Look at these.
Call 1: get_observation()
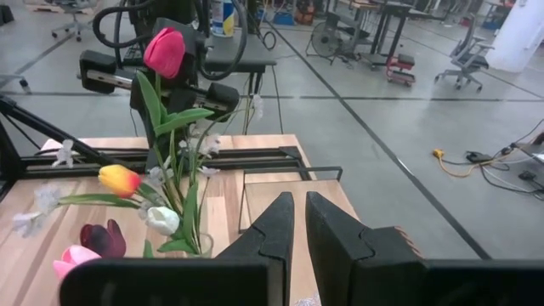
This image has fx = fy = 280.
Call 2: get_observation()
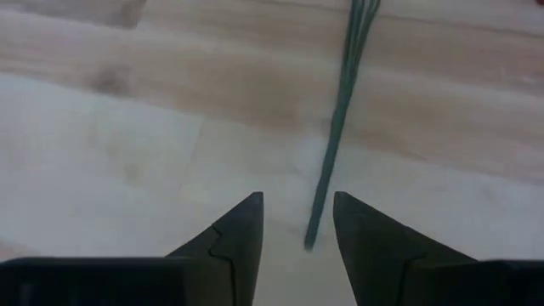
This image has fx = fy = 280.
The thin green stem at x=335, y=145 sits 0.13 meters from the camera.
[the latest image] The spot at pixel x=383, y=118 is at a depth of 0.13 meters.
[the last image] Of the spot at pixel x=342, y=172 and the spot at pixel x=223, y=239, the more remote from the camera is the spot at pixel x=342, y=172.
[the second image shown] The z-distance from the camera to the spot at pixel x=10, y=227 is 0.14 meters.
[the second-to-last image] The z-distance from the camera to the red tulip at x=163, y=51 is 0.27 meters.
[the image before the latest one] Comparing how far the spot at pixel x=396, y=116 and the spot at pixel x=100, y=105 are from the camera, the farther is the spot at pixel x=396, y=116.
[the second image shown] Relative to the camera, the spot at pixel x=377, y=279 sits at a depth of 0.07 meters.
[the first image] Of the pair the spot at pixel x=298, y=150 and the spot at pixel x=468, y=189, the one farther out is the spot at pixel x=468, y=189.
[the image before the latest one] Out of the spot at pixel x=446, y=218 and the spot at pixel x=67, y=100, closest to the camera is the spot at pixel x=446, y=218.
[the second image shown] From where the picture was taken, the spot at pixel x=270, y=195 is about 0.13 meters away.
